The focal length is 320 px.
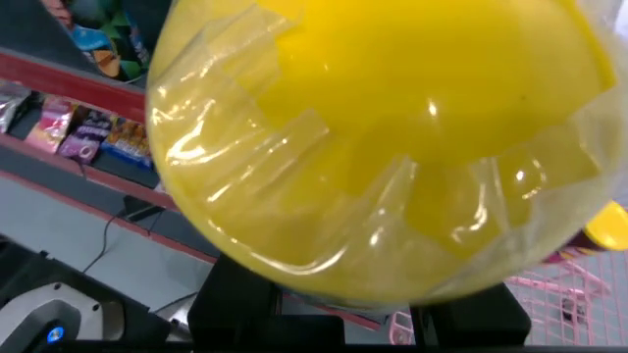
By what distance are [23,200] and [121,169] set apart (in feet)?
2.916

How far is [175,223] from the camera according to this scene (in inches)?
46.56

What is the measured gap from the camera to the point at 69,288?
393 millimetres

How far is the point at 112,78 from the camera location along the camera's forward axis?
1.246ft

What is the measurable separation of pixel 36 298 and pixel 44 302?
1.2 cm

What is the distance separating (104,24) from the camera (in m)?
0.317

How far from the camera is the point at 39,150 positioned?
88.0 centimetres

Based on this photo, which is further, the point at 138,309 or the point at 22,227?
the point at 22,227

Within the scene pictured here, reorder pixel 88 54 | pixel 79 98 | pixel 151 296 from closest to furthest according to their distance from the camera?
1. pixel 88 54
2. pixel 79 98
3. pixel 151 296

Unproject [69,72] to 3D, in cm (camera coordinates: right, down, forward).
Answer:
(-30.3, -13.1, 40.3)

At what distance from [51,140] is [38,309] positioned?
675 mm

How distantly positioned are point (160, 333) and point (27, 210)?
1372 mm

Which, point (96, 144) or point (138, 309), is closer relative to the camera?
point (138, 309)

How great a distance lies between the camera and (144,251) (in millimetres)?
1220

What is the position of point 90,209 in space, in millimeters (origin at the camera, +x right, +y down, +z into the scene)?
(-848, 124, 1235)

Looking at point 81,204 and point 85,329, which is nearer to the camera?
point 85,329

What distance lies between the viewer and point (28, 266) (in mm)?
422

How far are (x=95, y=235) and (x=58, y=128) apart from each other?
0.534 meters

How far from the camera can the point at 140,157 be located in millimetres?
807

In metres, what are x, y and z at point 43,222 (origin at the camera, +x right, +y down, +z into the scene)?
(-1.076, 0.180, 1.296)

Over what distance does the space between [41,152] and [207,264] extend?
23.95 inches

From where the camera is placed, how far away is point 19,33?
0.443 metres

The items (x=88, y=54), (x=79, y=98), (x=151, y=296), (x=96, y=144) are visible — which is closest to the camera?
(x=88, y=54)
